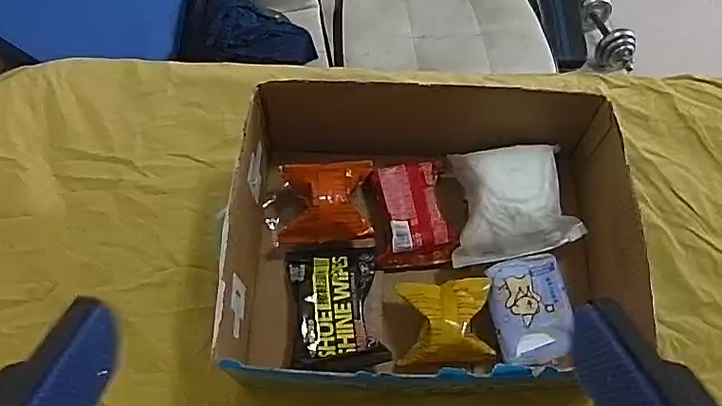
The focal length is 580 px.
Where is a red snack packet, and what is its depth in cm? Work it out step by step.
Location: (418, 235)
Edge pixels: (409, 162), (419, 266)
Span in pixels = sqrt((419 - 409)**2 + (266 - 162)**2) = 104 px
Physical span ~ 9.7 cm
Distance = focal length * physical span / span in pixels = 580 * 9.7 / 104 = 54.1 cm
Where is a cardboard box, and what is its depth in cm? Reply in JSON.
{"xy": [297, 119], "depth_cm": 54.8}
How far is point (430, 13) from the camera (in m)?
1.148
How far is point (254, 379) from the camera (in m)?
0.419
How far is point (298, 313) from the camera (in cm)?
48.0
